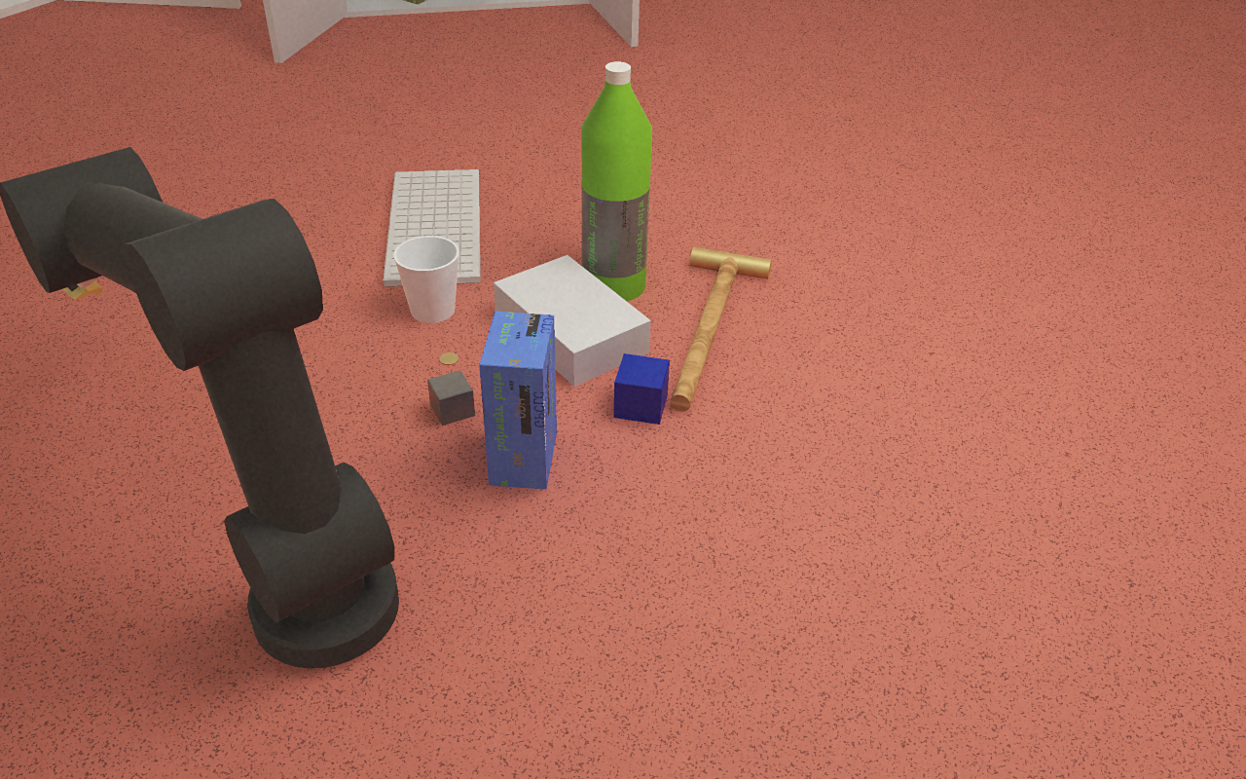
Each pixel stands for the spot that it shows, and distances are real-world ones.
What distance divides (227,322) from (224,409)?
3.57 inches

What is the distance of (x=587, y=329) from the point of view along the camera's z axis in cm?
131.3

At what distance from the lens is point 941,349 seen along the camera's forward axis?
1.385 m

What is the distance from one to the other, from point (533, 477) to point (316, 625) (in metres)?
0.283

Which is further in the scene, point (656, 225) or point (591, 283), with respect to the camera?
point (656, 225)

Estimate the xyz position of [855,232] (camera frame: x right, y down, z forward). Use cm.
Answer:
(34.5, -23.3, 160.1)

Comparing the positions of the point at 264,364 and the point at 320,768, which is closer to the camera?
the point at 264,364

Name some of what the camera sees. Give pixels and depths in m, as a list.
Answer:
- keyboard [437,215]: 1.579 m

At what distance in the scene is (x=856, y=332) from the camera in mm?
1408

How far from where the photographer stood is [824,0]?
2.340 m

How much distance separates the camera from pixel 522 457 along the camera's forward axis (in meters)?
1.145

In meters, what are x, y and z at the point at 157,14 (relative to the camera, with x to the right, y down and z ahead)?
(-0.948, -0.764, 2.197)

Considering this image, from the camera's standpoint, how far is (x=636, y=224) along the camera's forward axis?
54.35 inches

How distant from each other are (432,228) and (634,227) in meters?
0.337

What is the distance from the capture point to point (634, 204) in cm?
136.0

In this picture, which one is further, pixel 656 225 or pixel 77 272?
pixel 656 225

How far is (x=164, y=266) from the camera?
787 mm

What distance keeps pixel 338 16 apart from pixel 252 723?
1.634 metres
